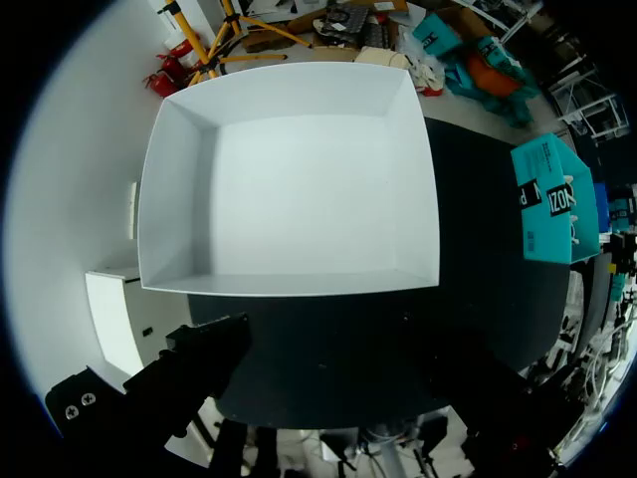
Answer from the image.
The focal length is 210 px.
Depth-wise, which is further back, point (408, 240) or point (357, 396)?
point (357, 396)

Camera-to-point (256, 197) range?
34.0cm

Estimate the distance from the camera to point (318, 402).
34.8cm

How far is point (428, 164) from point (408, 240)?
11.5cm

